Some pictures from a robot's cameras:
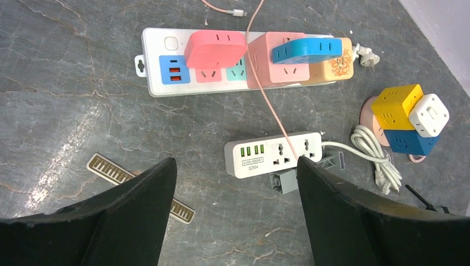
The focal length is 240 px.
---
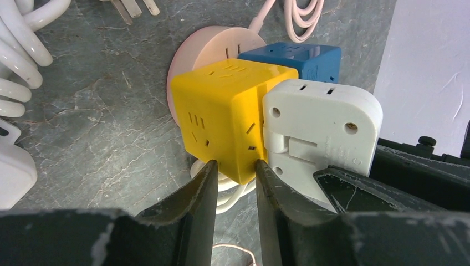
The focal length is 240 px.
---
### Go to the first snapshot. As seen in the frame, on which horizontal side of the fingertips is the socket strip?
Left.

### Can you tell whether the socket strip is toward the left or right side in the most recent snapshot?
Right.

